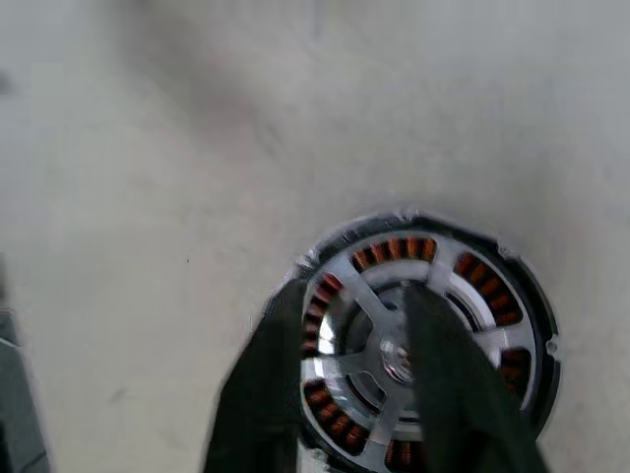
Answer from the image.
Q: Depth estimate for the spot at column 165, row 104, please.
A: 0.16m
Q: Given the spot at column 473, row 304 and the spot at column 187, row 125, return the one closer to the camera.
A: the spot at column 473, row 304
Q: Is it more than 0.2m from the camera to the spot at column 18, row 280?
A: no
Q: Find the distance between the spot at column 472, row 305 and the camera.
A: 0.11m
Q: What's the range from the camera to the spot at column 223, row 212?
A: 0.16m
